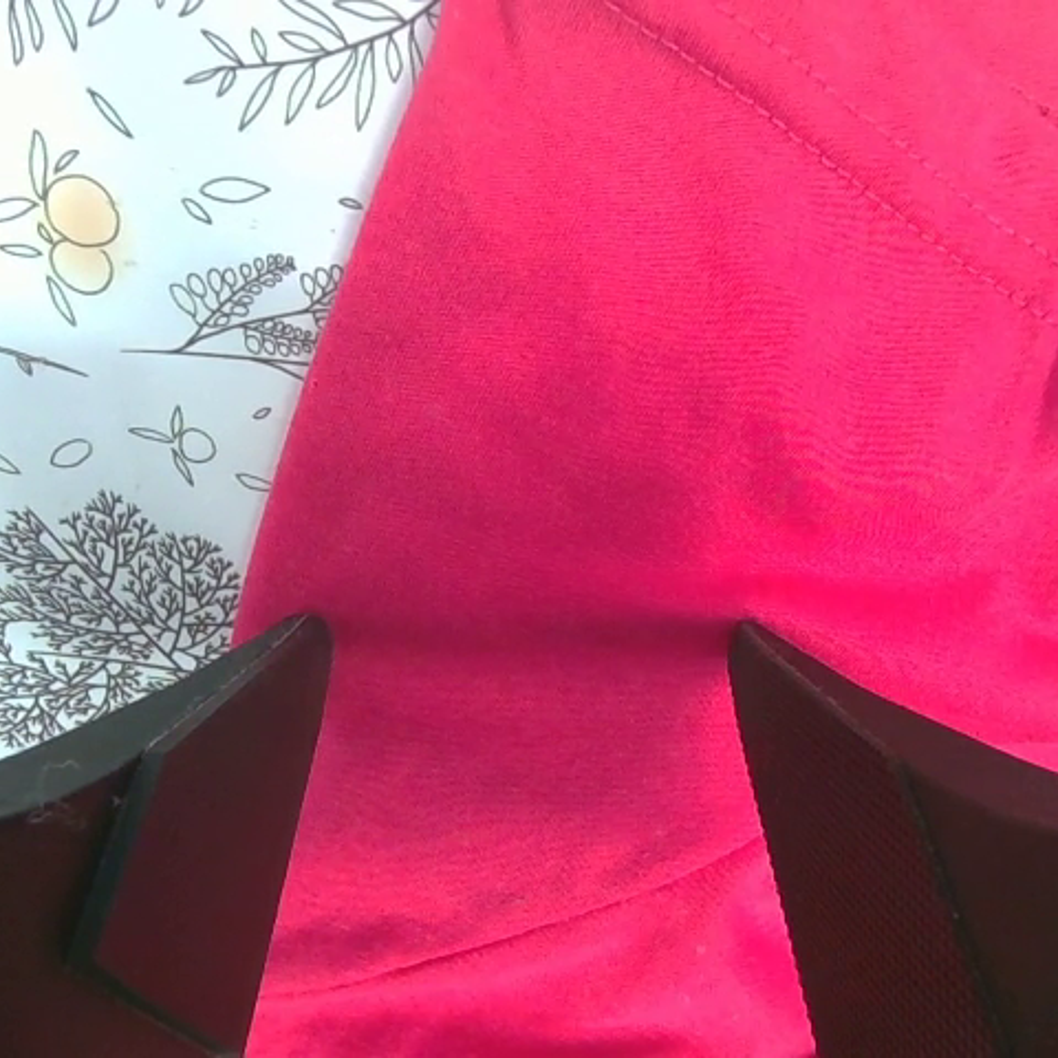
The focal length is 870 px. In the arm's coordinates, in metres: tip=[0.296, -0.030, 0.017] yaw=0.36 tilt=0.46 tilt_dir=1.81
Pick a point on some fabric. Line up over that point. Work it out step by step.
Fabric: pixel (818, 320)
Going straight down, the gripper lands at: (520, 637)
Offset right in the image ≈ 0.044 m
Offset up in the image ≈ 0.055 m
Image right, in the arm's axes = (cos(yaw), sin(yaw)) = (cos(0.36), sin(0.36)) = (0.936, 0.352)
Image up, in the arm's axes = (-sin(yaw), cos(yaw)) = (-0.352, 0.936)
Move = offset right × image right + offset up × image up = 0.044 × (0.936, 0.352) + 0.055 × (-0.352, 0.936) = (0.022, 0.067) m
Target = tip + move = (0.296, -0.030) + (0.022, 0.067) = (0.318, 0.037) m
Distance to move = √(0.022² + 0.067²) = 0.071 m
Lined up before the move (within 0.02 m)? 0.071 ≥ 0.02, so no
